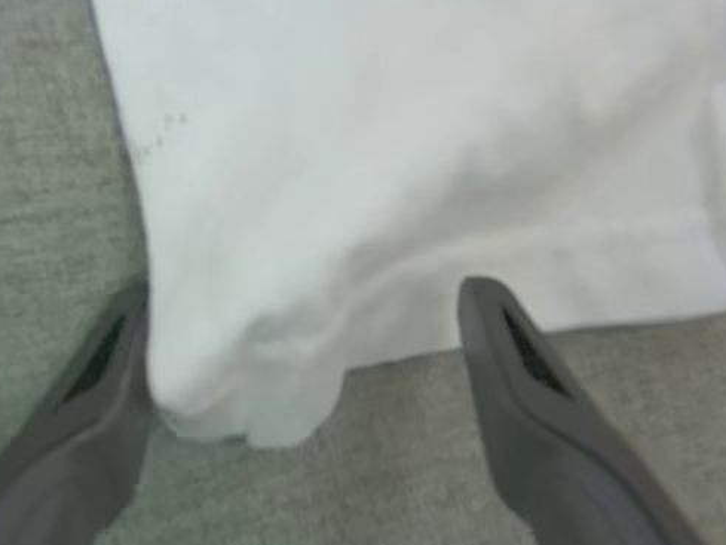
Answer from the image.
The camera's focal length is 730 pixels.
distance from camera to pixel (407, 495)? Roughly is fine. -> 11 centimeters.
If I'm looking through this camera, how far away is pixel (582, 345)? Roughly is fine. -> 13 centimeters.
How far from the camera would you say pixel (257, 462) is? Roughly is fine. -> 10 centimeters.
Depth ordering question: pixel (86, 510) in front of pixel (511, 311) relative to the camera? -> Yep.
